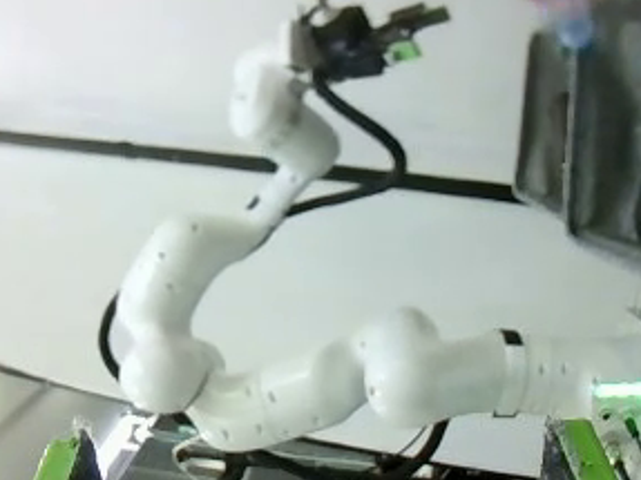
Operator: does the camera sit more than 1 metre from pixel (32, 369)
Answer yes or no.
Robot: Yes
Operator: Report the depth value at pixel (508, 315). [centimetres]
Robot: Roughly 163.1 centimetres.
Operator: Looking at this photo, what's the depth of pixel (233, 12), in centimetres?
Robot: I'd say 151.4 centimetres.
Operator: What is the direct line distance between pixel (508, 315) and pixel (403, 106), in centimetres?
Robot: 48.0 centimetres
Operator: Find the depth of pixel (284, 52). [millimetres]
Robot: About 1083 millimetres from the camera.
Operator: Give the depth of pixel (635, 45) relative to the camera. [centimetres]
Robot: About 73.4 centimetres from the camera.
